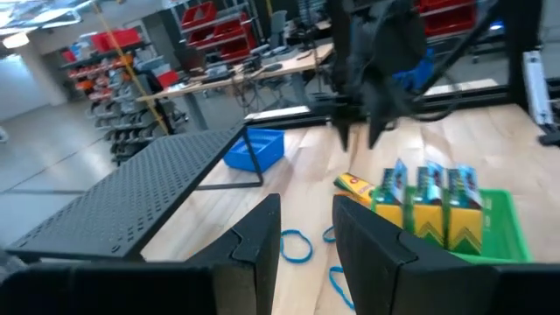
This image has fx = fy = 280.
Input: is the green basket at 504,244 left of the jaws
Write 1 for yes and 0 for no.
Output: 0
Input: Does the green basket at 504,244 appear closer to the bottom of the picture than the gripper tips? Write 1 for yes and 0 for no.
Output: 1
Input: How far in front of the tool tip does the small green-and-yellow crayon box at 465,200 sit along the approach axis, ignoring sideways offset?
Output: 14.8 cm
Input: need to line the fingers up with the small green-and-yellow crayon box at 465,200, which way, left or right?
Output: Right
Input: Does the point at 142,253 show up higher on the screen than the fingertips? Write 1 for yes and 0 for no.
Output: 0
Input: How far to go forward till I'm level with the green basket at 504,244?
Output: 14.6 cm
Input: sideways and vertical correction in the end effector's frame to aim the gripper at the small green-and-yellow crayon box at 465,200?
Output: Right by 16.8 cm, then down by 7.6 cm
